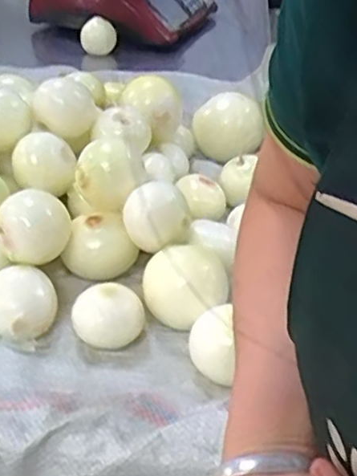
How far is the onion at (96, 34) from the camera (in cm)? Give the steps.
Edges: (98, 15), (98, 56)
Actual span: about 8.7 cm
Span in pixels = 56 - 15 = 41 px
Focal length: about 620 px
Distance = focal length * actual span / span in pixels = 620 * 8.7 / 41 = 131.6 cm
